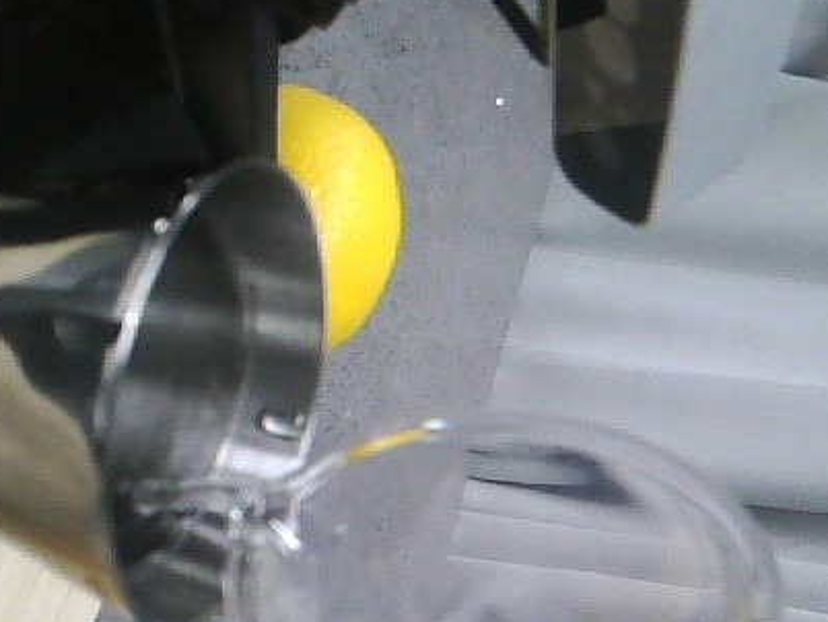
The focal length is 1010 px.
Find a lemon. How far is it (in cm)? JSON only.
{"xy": [334, 151], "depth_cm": 28.6}
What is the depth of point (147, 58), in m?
0.132
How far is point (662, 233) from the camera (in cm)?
74.6
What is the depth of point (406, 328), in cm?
54.1
